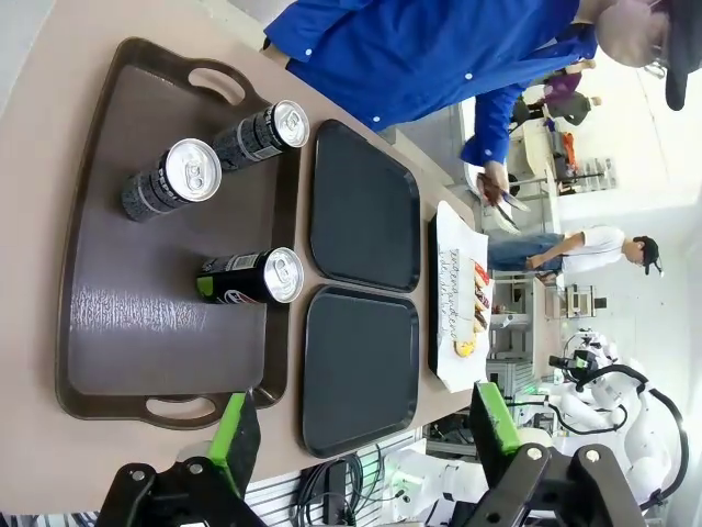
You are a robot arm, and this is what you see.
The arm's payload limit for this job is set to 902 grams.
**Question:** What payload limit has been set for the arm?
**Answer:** The payload limit is set to 902 grams.

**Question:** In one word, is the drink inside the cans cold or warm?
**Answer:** Unknown

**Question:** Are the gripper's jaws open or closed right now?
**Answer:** They are open

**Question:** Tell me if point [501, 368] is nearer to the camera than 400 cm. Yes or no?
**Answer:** Yes

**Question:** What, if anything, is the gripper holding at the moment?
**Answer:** Nothing

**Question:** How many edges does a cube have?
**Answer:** Twelve edges

